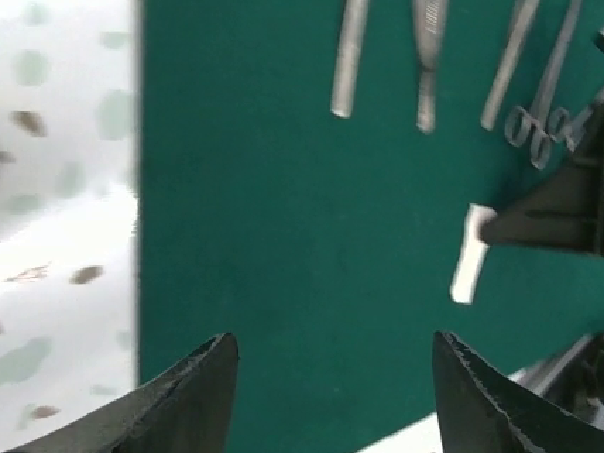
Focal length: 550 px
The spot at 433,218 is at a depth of 0.351 m.
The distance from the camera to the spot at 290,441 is 0.309 m.
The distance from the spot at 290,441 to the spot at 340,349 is 0.059 m.
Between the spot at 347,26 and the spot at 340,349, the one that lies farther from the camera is the spot at 340,349.
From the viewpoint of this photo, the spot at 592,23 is 0.435 m away.
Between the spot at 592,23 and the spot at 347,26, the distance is 0.279 m.
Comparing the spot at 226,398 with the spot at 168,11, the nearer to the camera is the spot at 226,398.
